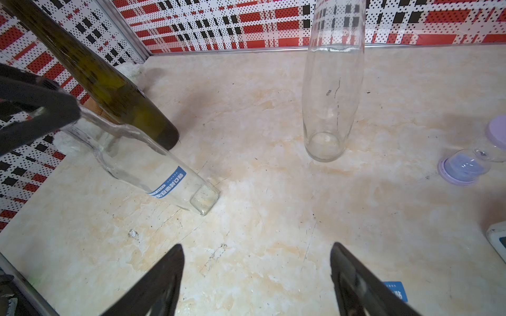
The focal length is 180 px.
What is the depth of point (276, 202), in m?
0.323
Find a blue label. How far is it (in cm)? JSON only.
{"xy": [176, 177], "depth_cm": 25.4}
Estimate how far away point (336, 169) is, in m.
0.323
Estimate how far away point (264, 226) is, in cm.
30.8
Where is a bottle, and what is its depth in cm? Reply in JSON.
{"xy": [116, 94], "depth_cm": 32.3}
